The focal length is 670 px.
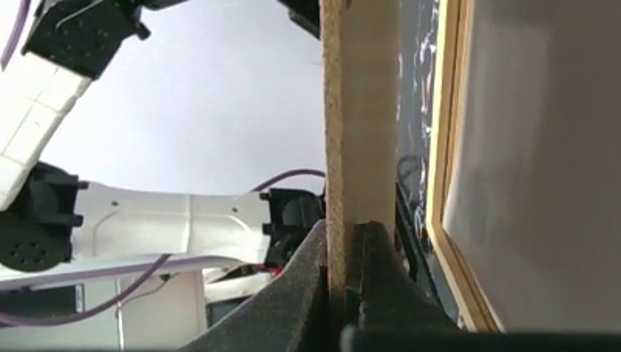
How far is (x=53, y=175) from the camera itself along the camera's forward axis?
685mm

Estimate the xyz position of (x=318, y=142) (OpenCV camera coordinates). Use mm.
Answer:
(16, -53, 1071)

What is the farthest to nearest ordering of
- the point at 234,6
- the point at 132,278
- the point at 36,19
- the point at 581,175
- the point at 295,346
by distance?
the point at 132,278
the point at 234,6
the point at 36,19
the point at 581,175
the point at 295,346

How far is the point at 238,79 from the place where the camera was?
99.4cm

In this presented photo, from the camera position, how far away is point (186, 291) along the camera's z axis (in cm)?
151.0

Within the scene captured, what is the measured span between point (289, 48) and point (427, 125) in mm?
455

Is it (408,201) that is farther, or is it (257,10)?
(257,10)

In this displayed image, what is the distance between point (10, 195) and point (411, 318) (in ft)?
1.98

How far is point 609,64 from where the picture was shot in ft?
0.85

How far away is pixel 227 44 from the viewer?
960 millimetres

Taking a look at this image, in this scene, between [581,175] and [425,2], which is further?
[425,2]

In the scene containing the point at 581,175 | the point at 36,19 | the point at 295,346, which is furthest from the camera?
the point at 36,19

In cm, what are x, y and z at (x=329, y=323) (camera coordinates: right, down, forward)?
(0.3, 1.9, 8.7)

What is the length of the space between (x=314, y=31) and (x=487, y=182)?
0.17 metres

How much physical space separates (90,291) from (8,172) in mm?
532

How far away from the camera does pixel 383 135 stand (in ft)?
0.36

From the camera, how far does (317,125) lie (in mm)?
1053

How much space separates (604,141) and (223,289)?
1311mm

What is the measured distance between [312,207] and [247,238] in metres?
0.08

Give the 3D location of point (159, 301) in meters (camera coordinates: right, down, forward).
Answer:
(-0.322, 0.272, 1.508)

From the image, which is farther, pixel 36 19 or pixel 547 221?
pixel 36 19

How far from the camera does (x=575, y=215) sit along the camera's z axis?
0.30 meters

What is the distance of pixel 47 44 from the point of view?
1.718 ft
